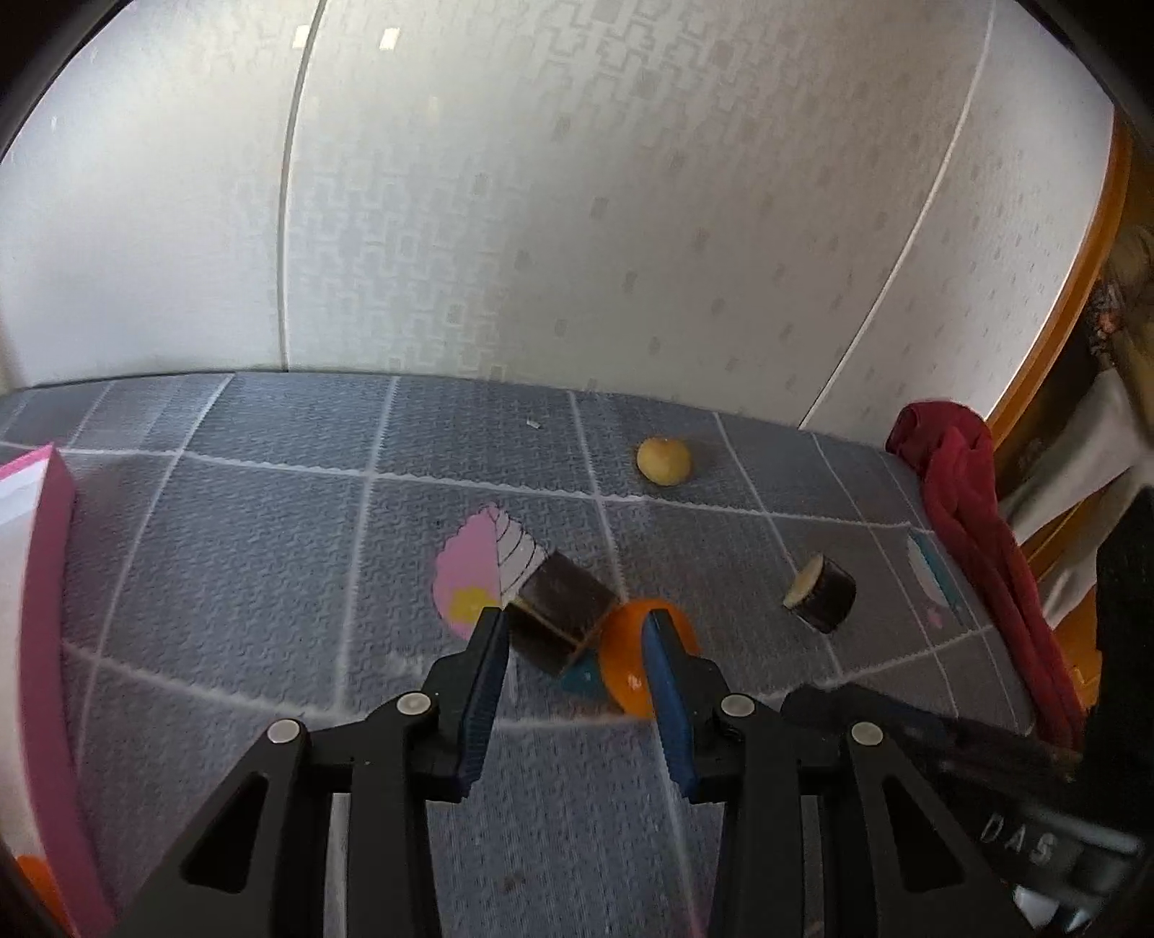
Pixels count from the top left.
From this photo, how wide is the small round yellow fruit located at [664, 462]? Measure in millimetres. 30
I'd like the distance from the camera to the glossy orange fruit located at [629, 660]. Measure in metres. 0.130
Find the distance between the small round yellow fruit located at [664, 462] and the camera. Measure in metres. 0.219
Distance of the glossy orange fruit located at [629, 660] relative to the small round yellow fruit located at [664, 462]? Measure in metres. 0.116
